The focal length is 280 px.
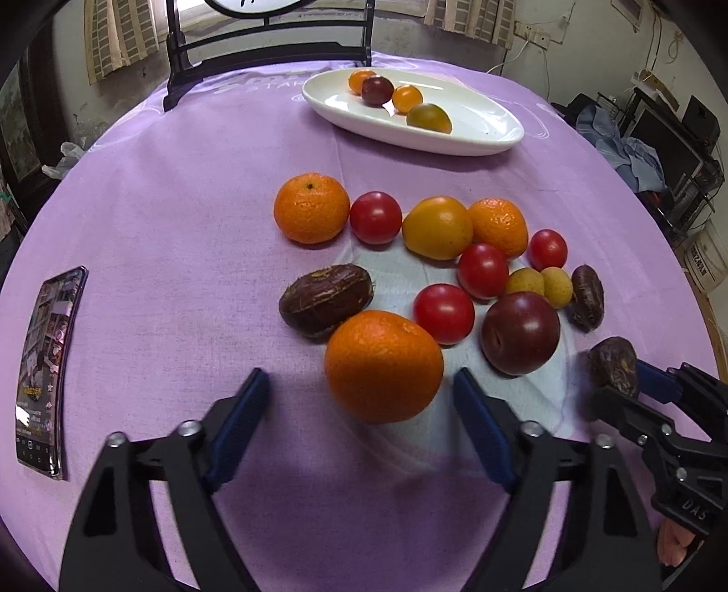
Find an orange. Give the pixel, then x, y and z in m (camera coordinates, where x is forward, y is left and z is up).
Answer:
(385, 364), at (0.092, -0.009, -0.022)

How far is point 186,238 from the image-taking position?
158 millimetres

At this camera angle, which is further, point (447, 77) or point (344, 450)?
point (447, 77)

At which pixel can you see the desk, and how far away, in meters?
[159, 228], 0.161 meters

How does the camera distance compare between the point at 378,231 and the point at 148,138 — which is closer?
the point at 378,231

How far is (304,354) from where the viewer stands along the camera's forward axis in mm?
127

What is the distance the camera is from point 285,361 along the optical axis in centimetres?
12.5

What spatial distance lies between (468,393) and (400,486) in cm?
5.0

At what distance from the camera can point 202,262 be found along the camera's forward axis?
0.149m

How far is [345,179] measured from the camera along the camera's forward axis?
0.194 m

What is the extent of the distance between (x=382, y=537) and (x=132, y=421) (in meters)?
0.132

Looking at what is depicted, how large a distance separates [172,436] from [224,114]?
13.58 inches

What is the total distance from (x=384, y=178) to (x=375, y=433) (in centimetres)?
17.4

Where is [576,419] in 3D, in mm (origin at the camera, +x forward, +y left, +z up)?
(114, -124, -69)

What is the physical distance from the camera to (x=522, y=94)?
399mm

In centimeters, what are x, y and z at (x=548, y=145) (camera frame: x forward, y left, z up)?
(28.2, -26.5, 21.6)

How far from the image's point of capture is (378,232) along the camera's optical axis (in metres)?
0.151

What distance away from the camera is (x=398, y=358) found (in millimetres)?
92

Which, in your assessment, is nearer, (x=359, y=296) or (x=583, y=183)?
(x=359, y=296)
